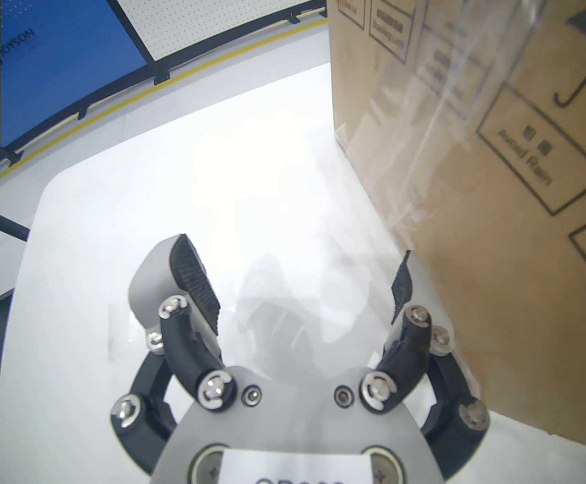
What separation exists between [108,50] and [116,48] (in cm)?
5.9

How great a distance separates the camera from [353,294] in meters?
0.153

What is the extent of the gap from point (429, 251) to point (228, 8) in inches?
91.33

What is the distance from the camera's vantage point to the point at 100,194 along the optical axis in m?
0.247

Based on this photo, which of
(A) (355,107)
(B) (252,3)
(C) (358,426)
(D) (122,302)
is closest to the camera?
(C) (358,426)

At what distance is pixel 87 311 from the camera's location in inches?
7.25

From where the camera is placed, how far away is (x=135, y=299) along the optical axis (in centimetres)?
7.3

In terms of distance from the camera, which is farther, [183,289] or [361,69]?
[361,69]

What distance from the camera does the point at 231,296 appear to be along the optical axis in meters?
0.168

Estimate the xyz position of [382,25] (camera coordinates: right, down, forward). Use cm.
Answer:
(3.6, -9.2, 8.6)

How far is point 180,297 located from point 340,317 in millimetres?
107

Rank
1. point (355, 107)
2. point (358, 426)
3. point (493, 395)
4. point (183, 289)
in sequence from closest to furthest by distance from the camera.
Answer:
point (358, 426)
point (183, 289)
point (493, 395)
point (355, 107)

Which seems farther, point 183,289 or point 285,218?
point 285,218

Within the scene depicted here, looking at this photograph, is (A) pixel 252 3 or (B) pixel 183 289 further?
(A) pixel 252 3

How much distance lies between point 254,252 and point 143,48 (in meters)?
2.248

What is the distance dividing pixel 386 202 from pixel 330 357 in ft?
0.359

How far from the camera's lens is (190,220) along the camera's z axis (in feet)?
0.679

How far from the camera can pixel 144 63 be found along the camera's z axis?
1571mm

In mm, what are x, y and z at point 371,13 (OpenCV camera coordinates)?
(32, -102, 90)

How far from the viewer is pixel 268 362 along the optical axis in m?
0.144

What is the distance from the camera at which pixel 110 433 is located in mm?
140

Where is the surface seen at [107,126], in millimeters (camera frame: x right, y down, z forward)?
(-1397, -843, 1503)

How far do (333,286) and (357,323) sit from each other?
0.029m
